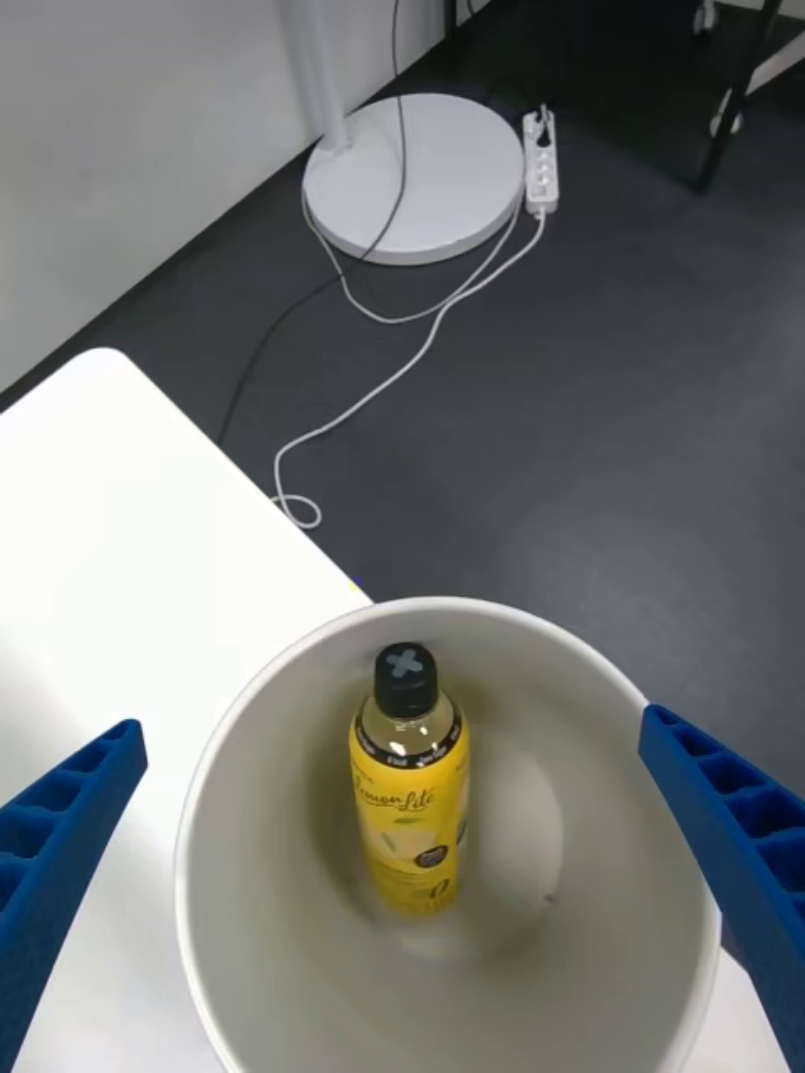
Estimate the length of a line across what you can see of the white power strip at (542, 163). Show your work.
Real span ≈ 7.9 cm
Endpoints: (526, 164), (558, 163)
Apparent span = √((558 - 526)² + (164 - 163)²) = 32 px
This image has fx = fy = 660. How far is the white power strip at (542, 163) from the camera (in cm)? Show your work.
Distance from the camera = focal length × real span / apparent span = 660 × 7.9 / 32 = 162.9 cm
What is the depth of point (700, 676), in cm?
116.5
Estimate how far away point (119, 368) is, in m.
0.656
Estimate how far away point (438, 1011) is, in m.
0.338
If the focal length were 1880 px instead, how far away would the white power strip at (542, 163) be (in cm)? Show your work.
Distance from the camera = focal length × real span / apparent span = 1880 × 7.9 / 32 = 464.1 cm
